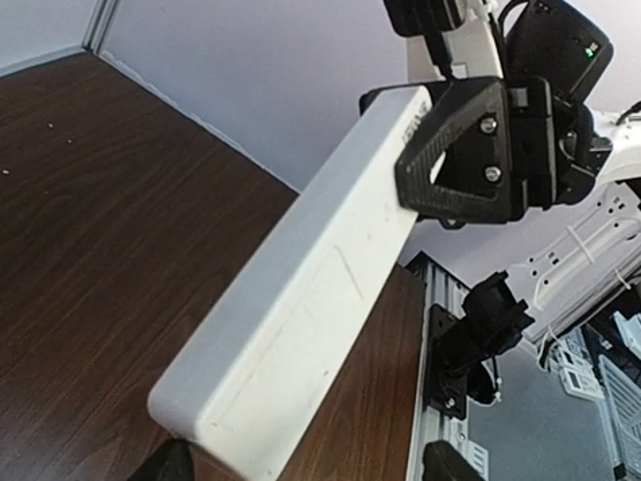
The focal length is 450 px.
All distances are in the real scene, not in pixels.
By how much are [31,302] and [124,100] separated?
390 mm

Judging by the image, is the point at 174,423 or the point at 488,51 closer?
the point at 174,423

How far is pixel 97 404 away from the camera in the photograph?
0.315 m

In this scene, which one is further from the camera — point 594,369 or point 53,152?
point 594,369

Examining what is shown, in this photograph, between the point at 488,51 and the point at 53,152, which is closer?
the point at 488,51

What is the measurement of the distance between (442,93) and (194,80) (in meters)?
0.634

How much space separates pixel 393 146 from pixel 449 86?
62 millimetres

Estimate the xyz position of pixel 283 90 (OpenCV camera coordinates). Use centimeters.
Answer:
(-5.8, -23.7, 69.2)

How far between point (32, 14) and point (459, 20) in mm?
631

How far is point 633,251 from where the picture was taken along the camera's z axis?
0.678m

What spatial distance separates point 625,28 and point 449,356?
0.545m

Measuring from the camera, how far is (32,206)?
40.0cm

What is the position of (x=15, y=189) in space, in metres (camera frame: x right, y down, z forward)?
(-0.318, -0.052, 0.399)

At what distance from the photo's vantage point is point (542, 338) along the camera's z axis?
2.619ft

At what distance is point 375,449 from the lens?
441 mm

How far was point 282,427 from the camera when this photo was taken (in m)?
0.102

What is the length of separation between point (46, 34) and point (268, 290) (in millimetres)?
711

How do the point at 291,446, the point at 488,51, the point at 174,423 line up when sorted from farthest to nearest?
the point at 488,51 → the point at 291,446 → the point at 174,423

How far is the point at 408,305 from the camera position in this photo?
66.3cm

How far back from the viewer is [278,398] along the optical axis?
100 millimetres

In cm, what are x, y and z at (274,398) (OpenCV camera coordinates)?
(-1.0, 3.6, 9.9)

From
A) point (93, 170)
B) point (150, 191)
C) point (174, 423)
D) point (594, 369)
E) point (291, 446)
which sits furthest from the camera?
point (594, 369)

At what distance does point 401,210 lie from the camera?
0.493ft
